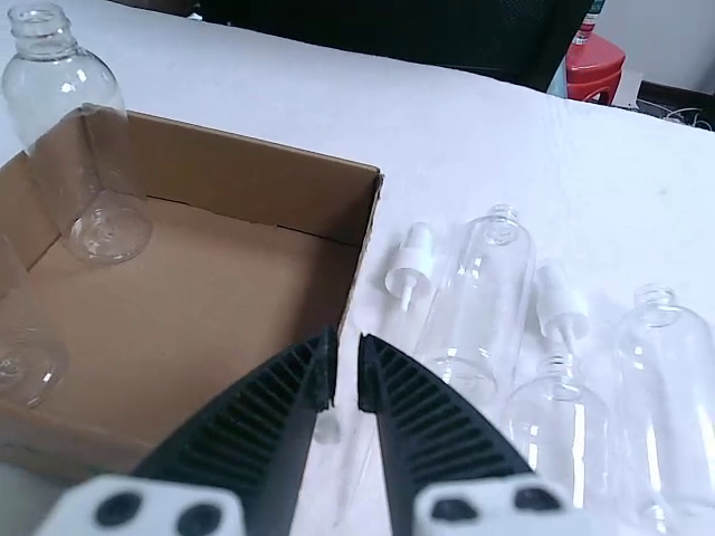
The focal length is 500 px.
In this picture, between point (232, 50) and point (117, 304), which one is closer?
point (117, 304)

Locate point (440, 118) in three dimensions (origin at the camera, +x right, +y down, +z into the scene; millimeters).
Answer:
(55, -112, 377)

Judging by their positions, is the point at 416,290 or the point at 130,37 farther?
the point at 130,37

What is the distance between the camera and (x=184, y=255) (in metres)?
0.257

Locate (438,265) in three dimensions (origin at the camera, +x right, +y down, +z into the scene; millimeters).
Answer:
(39, -2, 276)

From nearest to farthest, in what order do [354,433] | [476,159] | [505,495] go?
1. [505,495]
2. [354,433]
3. [476,159]

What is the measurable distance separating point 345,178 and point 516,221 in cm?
12.0

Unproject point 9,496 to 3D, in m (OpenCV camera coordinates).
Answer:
(-0.128, 0.082, 0.178)

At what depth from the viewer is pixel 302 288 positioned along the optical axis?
25.6 cm

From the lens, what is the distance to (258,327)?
0.238 metres

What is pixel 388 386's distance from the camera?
11.0cm

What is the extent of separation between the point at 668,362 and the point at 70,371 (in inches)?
10.94

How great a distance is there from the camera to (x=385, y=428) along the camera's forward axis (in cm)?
10.1

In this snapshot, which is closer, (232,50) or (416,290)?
(416,290)

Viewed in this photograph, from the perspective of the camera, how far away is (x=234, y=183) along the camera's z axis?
26.4 cm

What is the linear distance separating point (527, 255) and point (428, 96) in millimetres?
172

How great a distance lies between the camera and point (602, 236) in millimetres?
312

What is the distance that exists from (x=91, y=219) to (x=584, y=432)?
0.246 meters

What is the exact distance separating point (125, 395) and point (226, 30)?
333 millimetres

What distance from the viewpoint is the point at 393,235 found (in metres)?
0.288

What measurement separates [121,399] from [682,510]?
0.235 meters

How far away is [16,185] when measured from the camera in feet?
0.737

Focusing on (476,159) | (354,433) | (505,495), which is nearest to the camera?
(505,495)
